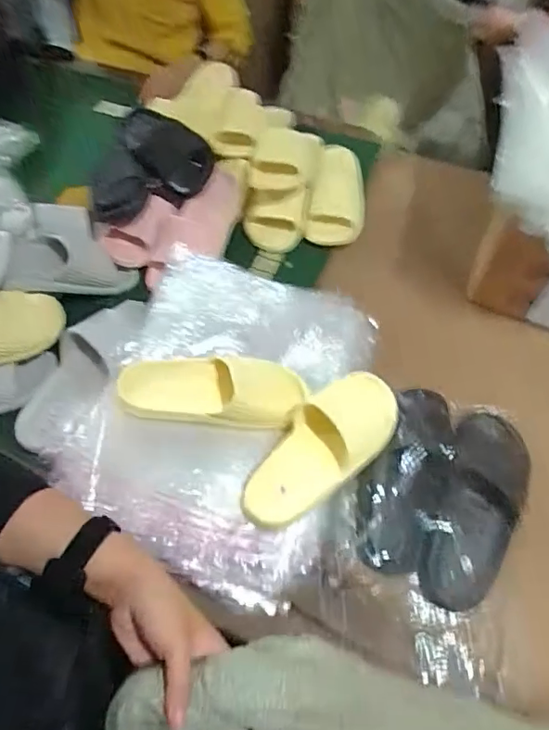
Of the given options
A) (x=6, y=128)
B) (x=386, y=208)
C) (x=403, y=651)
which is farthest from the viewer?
(x=386, y=208)

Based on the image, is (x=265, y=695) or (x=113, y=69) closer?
(x=265, y=695)

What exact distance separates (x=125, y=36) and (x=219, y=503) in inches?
53.75

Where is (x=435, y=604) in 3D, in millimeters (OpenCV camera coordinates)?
(197, 294, 647)

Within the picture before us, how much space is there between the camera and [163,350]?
752 millimetres

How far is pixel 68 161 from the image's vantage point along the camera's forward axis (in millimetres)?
980

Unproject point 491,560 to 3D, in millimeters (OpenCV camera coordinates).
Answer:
(271, 246, 662)

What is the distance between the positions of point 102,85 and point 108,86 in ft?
0.050

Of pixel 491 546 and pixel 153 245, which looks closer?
pixel 491 546

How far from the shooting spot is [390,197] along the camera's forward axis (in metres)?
1.120

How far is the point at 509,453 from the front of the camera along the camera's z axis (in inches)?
28.99

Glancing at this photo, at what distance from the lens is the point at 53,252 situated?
0.838 meters

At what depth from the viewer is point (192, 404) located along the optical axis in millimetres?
696

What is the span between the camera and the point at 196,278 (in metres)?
0.791

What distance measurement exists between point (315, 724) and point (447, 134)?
132.0cm

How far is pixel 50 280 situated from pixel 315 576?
59.0 centimetres

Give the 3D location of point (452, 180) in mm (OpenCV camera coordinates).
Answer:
(358, -373, 1070)

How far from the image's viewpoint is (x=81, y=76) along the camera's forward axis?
1132 mm

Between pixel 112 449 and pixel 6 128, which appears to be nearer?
pixel 112 449

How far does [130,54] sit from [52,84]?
28.1 centimetres

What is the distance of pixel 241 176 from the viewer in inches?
36.68

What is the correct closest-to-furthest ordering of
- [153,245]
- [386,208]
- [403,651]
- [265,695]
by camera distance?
[265,695] → [403,651] → [153,245] → [386,208]

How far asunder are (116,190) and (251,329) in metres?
0.370
